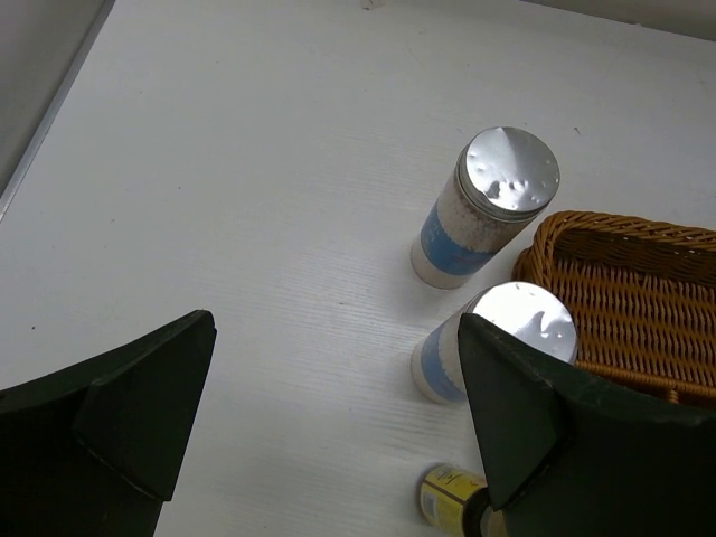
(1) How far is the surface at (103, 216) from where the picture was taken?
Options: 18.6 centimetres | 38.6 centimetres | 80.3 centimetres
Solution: 38.6 centimetres
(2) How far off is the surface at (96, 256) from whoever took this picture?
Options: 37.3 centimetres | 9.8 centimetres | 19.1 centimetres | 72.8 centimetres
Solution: 37.3 centimetres
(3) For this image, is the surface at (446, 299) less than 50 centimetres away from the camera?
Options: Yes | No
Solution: Yes
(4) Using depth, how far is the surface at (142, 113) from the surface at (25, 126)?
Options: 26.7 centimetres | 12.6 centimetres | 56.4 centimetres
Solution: 12.6 centimetres
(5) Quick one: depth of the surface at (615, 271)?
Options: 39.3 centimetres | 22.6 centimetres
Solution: 39.3 centimetres
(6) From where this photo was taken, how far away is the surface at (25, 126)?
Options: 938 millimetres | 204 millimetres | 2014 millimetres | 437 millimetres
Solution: 437 millimetres
